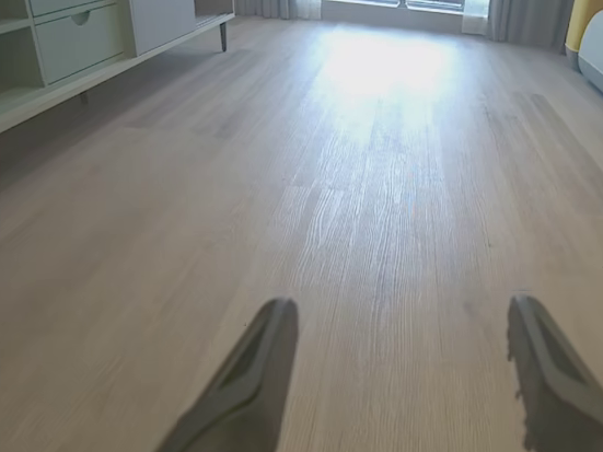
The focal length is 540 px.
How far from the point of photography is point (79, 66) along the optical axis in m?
1.463

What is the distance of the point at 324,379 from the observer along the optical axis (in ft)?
2.568

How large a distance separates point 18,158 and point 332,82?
3.768ft

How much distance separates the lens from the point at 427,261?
41.36 inches

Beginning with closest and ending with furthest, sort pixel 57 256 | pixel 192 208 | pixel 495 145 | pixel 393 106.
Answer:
pixel 57 256 < pixel 192 208 < pixel 495 145 < pixel 393 106

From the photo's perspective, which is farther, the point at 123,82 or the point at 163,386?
the point at 123,82

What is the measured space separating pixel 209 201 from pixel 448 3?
2669 mm

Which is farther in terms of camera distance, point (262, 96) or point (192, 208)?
point (262, 96)

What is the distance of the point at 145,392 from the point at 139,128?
1.053 meters

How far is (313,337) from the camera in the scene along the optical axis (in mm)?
861

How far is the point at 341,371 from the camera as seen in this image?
792 millimetres

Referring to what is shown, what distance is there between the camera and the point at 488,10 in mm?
3163

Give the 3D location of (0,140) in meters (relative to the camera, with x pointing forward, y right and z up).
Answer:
(1.577, -0.765, 0.218)

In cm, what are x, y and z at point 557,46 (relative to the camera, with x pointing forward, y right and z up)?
(313.8, 157.1, 112.8)

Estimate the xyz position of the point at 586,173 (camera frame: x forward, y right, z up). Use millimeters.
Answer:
(1436, 814, 156)

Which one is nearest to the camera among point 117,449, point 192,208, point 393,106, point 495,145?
point 117,449

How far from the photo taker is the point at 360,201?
4.173ft

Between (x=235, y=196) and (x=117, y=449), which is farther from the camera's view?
(x=235, y=196)

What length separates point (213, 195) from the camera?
130.1 centimetres

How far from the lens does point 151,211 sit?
1.237m

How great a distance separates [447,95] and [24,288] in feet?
5.287

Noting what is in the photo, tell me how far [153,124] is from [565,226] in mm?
1204

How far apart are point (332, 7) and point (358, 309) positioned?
9.381 feet
